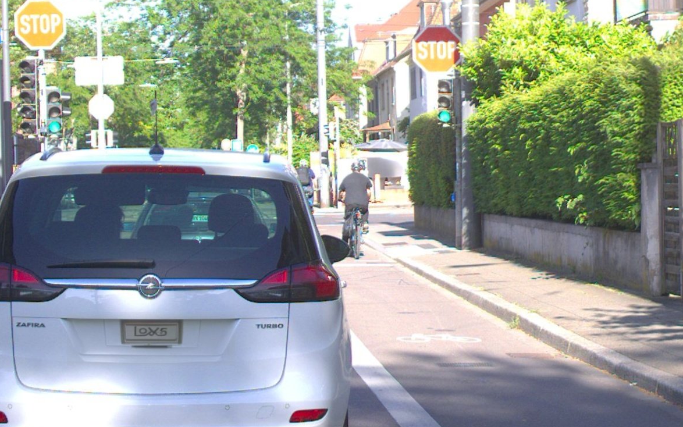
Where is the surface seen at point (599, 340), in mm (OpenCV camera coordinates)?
(2260, 1101, 17410)

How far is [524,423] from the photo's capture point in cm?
1232

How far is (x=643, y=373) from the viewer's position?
15.2 metres

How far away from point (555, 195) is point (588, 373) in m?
12.5

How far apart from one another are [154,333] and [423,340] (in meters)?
10.3

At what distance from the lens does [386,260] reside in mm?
32945

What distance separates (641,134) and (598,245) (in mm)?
3892

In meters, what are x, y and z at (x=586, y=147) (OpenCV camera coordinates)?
(3.07, -0.82, 24.87)

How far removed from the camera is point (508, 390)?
14.2m

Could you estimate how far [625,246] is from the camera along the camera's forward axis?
23710 millimetres

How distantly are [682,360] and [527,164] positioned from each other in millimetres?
15395

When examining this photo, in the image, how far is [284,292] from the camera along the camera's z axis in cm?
851

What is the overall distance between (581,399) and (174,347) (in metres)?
5.88

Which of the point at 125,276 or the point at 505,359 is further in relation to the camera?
the point at 505,359

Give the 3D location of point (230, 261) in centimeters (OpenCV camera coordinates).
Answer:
(-47, 20, 851)

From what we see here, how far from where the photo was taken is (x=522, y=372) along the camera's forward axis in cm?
1565

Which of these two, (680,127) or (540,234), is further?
(540,234)

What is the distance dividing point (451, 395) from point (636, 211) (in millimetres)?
8571

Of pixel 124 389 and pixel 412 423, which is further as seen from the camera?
pixel 412 423

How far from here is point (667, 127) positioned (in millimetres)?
21094

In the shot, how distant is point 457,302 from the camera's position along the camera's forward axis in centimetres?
2343

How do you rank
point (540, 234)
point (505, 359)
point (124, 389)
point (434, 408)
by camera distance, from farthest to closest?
point (540, 234), point (505, 359), point (434, 408), point (124, 389)

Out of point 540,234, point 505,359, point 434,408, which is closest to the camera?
point 434,408
